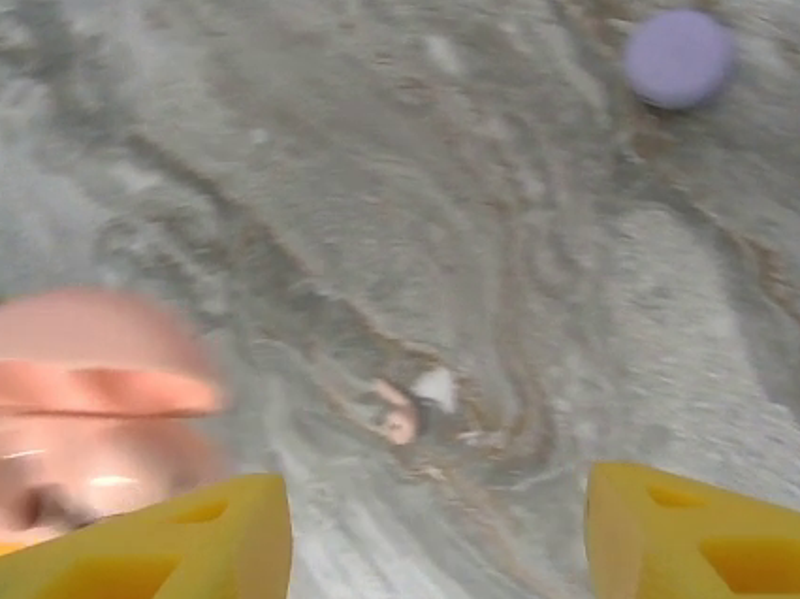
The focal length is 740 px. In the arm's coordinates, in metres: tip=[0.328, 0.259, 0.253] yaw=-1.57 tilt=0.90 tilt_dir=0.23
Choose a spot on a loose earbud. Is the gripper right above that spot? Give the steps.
Loose earbud: pixel (398, 415)
Where the gripper would land: (591, 529)
Error right in the picture ~ -0.083 m
Error up in the picture ~ 0.050 m
Picture right, in the arm's axes = (cos(yaw), sin(yaw)) = (cos(-1.57), sin(-1.57)) = (0.001, -1.000)
Picture up, in the arm's axes = (-sin(yaw), cos(yaw)) = (1.000, 0.001)
Move = error right * picture right + error up * picture up = -0.083 * (0.001, -1.000) + 0.050 * (1.000, 0.001) = (0.050, 0.083) m
Target = tip + move = (0.328, 0.259) + (0.050, 0.083) = (0.378, 0.342) m
Length of the move = sqrt(0.050**2 + 0.083**2) = 0.097 m
Lined up (within 0.02 m)? 0.097 >= 0.02, so no
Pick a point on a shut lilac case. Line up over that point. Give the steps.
Shut lilac case: pixel (680, 57)
Where the gripper would land: (591, 529)
Error right in the picture ~ 0.061 m
Error up in the picture ~ 0.203 m
Picture right, in the arm's axes = (cos(yaw), sin(yaw)) = (cos(-1.57), sin(-1.57)) = (0.001, -1.000)
Picture up, in the arm's axes = (-sin(yaw), cos(yaw)) = (1.000, 0.001)
Move = error right * picture right + error up * picture up = 0.061 * (0.001, -1.000) + 0.203 * (1.000, 0.001) = (0.203, -0.061) m
Target = tip + move = (0.328, 0.259) + (0.203, -0.061) = (0.531, 0.198) m
Length of the move = sqrt(0.203**2 + (-0.061)**2) = 0.212 m
Lined up to begin with (within 0.02 m)? 0.212 >= 0.02, so no
